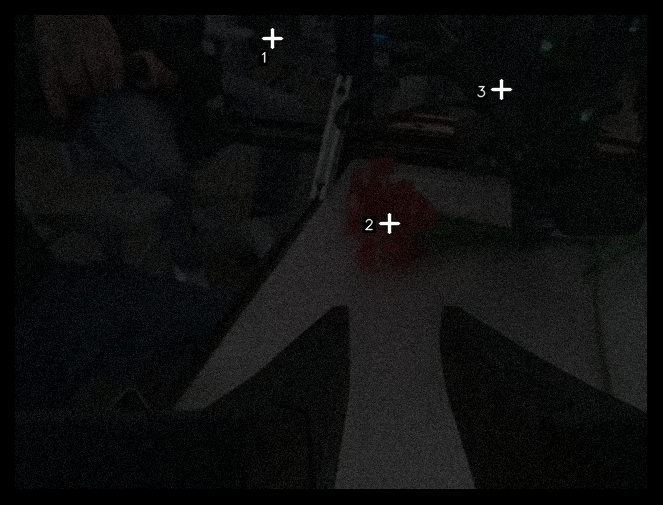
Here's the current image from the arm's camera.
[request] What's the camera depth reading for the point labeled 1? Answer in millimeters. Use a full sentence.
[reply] The z-distance from the camera to the point labeled 1 is 2891 mm.
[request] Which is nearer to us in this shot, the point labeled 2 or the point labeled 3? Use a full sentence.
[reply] Of the point labeled 2 and the point labeled 3, the shallower in depth is the point labeled 3.
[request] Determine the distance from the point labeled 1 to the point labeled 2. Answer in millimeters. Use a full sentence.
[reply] Between the point labeled 1 and the point labeled 2, the distance is 2895 mm.
